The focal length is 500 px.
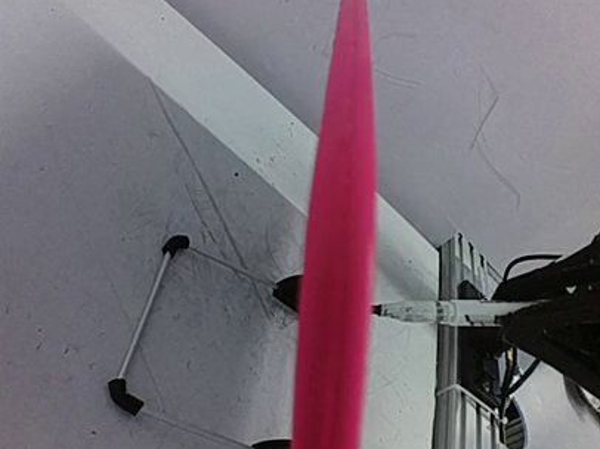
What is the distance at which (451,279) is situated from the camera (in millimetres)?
680

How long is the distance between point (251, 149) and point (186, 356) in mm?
282

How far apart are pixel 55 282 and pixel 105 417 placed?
0.307 feet

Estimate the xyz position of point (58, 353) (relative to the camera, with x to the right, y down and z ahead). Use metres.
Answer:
(-0.147, 0.078, 0.275)

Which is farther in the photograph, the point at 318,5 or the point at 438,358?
the point at 318,5

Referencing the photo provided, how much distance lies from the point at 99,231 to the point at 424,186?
0.505 metres

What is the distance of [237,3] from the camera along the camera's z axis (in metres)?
0.658

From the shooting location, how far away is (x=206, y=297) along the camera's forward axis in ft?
1.273

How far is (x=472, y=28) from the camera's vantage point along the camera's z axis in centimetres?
60.0

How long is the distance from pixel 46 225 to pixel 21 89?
139 millimetres

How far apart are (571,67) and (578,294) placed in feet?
1.755

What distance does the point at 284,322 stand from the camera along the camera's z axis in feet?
1.406

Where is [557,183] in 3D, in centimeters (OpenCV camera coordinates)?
(37.8, -6.0, 67.1)

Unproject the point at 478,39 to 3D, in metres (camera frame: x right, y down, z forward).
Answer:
(0.234, -0.245, 0.605)

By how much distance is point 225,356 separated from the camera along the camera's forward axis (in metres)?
0.364

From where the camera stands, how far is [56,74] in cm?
41.4

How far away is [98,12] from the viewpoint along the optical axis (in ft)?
1.689

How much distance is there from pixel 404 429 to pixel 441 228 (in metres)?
0.381

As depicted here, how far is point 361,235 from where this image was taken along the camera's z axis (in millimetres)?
59

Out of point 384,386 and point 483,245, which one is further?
point 483,245

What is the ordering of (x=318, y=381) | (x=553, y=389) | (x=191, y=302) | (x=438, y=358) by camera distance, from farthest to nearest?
(x=553, y=389) → (x=438, y=358) → (x=191, y=302) → (x=318, y=381)

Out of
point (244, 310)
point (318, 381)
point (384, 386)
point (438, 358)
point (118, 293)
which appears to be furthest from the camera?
point (438, 358)

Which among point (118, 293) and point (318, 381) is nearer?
point (318, 381)
